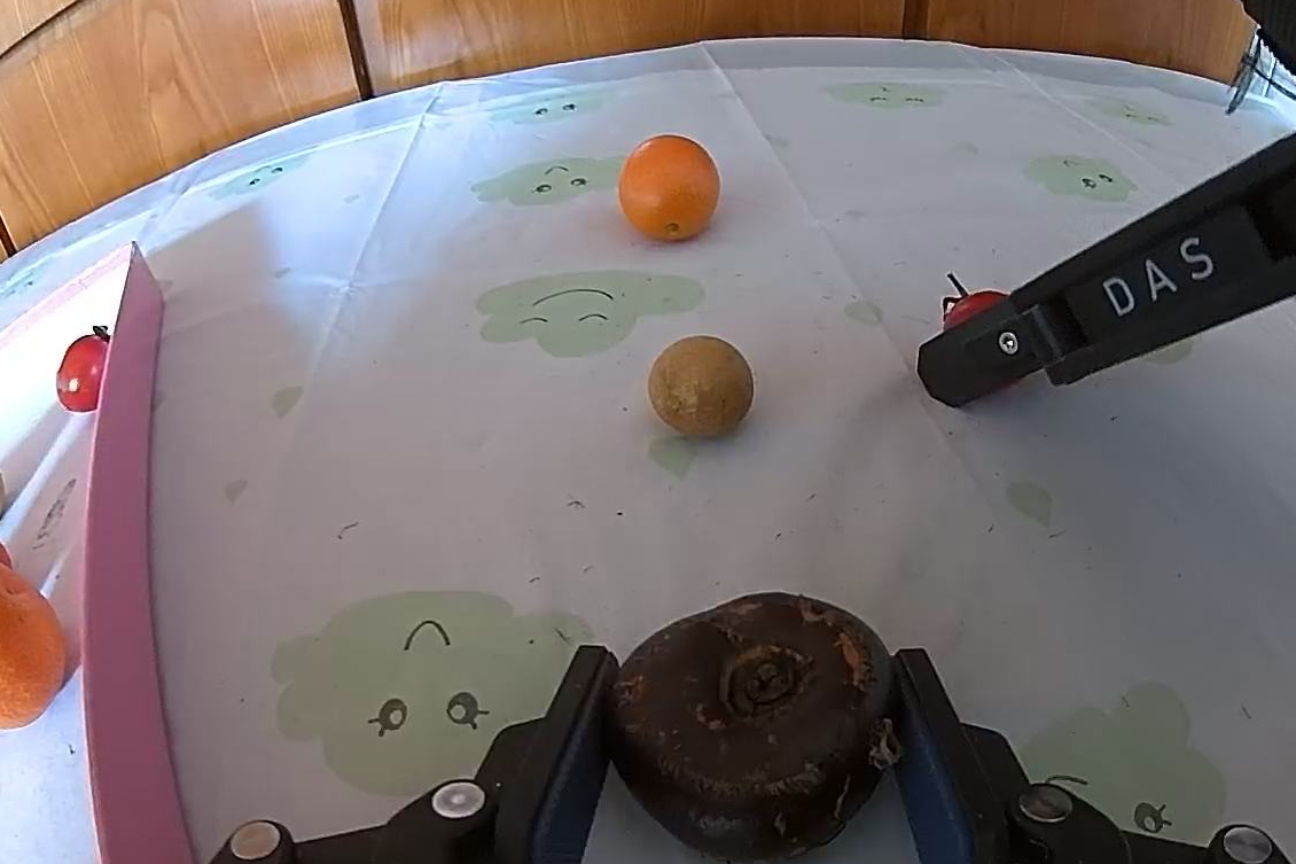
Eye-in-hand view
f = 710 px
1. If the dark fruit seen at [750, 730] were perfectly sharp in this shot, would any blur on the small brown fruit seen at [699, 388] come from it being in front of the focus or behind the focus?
behind the focus
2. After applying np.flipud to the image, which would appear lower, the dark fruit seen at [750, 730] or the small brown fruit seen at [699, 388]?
the small brown fruit
